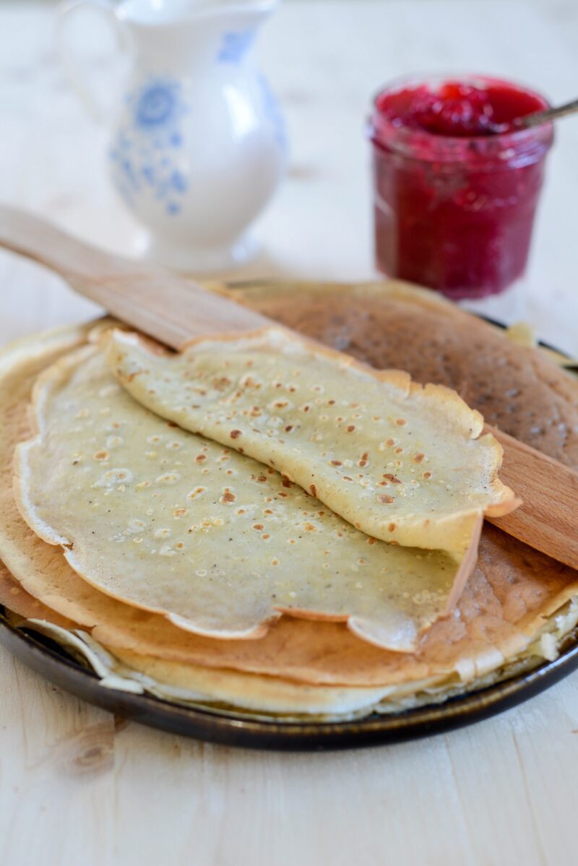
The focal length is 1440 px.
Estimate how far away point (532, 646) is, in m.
0.527
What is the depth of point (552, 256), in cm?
82.1
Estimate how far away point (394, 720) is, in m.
0.507
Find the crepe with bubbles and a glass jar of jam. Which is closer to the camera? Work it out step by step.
Crepe with bubbles: pixel (209, 523), depth ≈ 55.3 cm
Glass jar of jam: pixel (456, 182), depth ≈ 70.4 cm
Comparison: 55.3 < 70.4
Closer to the camera: crepe with bubbles
